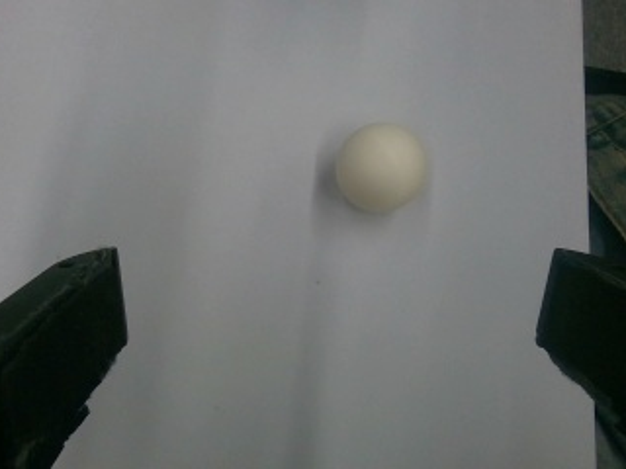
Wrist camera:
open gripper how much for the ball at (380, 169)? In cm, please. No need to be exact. 4 centimetres, roughly.
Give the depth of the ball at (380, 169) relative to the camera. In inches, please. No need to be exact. The ball at (380, 169) sits about 7 inches away.
